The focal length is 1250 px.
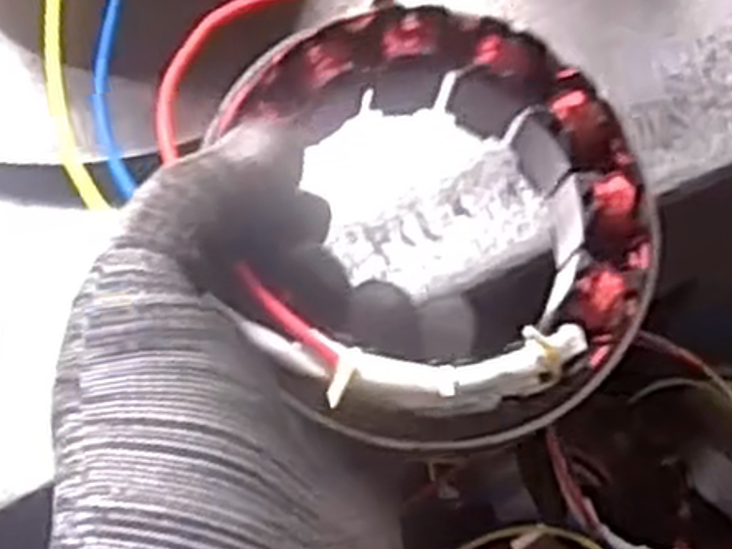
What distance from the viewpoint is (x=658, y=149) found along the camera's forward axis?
0.491 metres

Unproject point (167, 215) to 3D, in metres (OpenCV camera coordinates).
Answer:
(-0.044, -0.013, 0.273)

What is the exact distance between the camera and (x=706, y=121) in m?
0.497

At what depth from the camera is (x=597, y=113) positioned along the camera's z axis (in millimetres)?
325

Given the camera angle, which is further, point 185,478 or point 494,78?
point 494,78

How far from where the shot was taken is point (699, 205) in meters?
0.601

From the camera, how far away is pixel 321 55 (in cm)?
32.6

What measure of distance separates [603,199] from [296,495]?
0.378 feet

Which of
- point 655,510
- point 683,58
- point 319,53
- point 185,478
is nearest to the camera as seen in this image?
point 185,478

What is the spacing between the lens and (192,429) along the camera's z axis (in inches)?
9.81

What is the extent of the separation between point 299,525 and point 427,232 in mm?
232

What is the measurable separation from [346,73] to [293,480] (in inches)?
4.53

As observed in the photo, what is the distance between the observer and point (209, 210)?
278 millimetres

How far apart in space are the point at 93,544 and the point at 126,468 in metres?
0.016

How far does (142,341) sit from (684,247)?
408 millimetres

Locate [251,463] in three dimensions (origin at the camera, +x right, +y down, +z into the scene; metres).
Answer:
(-0.023, 0.038, 0.252)

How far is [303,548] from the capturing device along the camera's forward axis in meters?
0.255

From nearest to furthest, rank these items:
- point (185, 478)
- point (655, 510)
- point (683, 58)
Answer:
point (185, 478) → point (683, 58) → point (655, 510)

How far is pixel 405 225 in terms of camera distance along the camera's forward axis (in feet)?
1.566

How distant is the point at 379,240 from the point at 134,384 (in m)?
0.230

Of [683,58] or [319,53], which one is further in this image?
[683,58]

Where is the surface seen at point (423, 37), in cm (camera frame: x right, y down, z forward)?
(1.5, -6.3, 33.1)
